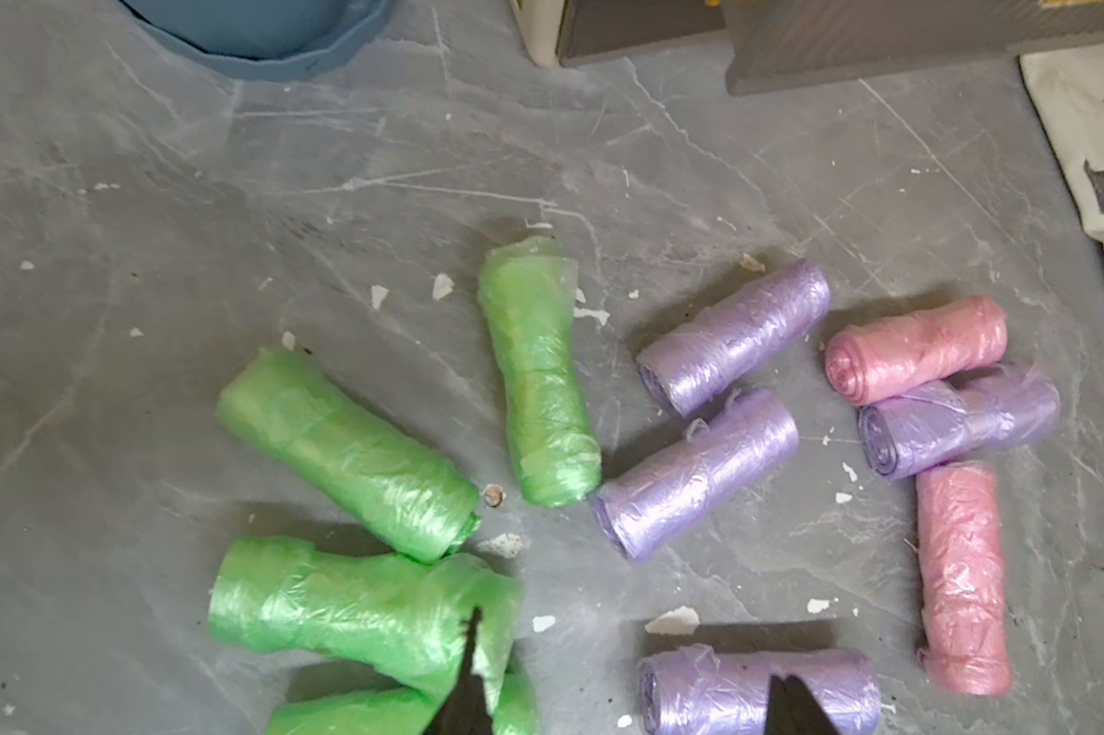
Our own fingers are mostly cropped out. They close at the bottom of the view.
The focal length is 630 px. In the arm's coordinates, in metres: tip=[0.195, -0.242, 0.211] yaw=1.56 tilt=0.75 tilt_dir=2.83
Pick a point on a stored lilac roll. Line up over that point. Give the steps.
Stored lilac roll: pixel (742, 330)
Where the gripper would land: (508, 591)
Gap right in the image ≈ 0.106 m
Gap up in the image ≈ 0.109 m
Image right, in the arm's axes = (cos(yaw), sin(yaw)) = (cos(1.56), sin(1.56)) = (0.011, 1.000)
Image up, in the arm's axes = (-sin(yaw), cos(yaw)) = (-1.000, 0.011)
Move = gap right * image right + gap up * image up = 0.106 * (0.011, 1.000) + 0.109 * (-1.000, 0.011) = (-0.108, 0.107) m
New position = tip + move = (0.195, -0.242) + (-0.108, 0.107) = (0.087, -0.135) m
Distance to move = sqrt((-0.108)^2 + 0.107^2) = 0.152 m
Lined up before the move (within 0.02 m)? 0.152 >= 0.02, so no
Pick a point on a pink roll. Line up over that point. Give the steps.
Pink roll: pixel (886, 357)
Where the gripper would land: (508, 591)
Gap right in the image ≈ 0.184 m
Gap up in the image ≈ 0.101 m
Image right, in the arm's axes = (cos(yaw), sin(yaw)) = (cos(1.56), sin(1.56)) = (0.011, 1.000)
Image up, in the arm's axes = (-sin(yaw), cos(yaw)) = (-1.000, 0.011)
Move = gap right * image right + gap up * image up = 0.184 * (0.011, 1.000) + 0.101 * (-1.000, 0.011) = (-0.099, 0.185) m
New position = tip + move = (0.195, -0.242) + (-0.099, 0.185) = (0.096, -0.057) m
Distance to move = sqrt((-0.099)^2 + 0.185^2) = 0.210 m
Lined up before the move (within 0.02 m)? 0.210 >= 0.02, so no
